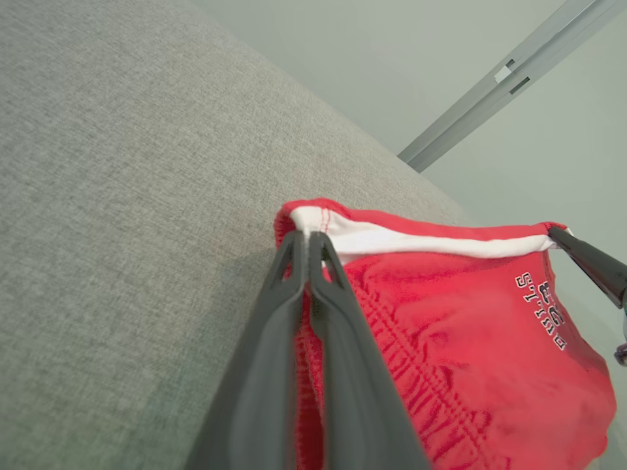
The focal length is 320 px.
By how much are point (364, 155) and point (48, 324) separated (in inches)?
9.64

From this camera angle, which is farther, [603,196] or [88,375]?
[603,196]

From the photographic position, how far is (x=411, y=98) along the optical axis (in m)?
0.580

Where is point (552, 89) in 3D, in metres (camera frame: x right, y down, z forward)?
(0.410, -0.250, 0.551)

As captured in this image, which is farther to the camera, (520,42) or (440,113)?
(440,113)

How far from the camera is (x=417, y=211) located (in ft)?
0.873

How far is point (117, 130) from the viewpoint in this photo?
13.1cm

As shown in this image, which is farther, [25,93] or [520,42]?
[520,42]

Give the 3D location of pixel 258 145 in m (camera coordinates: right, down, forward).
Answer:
(-0.032, -0.053, 0.184)

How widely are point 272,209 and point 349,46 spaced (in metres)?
0.486

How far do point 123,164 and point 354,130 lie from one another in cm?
22.9

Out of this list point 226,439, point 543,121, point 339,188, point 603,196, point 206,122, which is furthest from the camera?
point 603,196

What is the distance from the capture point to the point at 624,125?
22.74 inches

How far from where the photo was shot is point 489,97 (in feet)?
1.876

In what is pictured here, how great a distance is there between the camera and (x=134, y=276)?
10.5cm

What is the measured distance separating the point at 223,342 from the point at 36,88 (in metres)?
0.128

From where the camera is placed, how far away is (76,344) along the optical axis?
0.087m

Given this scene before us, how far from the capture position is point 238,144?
6.84 inches

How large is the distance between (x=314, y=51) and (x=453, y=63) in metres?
0.235

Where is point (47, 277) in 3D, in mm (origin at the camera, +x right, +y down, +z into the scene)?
(-80, 13, 90)

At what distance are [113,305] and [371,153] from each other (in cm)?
24.8

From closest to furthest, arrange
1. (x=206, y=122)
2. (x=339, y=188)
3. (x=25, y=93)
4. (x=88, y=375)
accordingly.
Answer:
(x=88, y=375) < (x=25, y=93) < (x=206, y=122) < (x=339, y=188)

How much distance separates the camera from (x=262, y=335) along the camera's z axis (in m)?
0.066
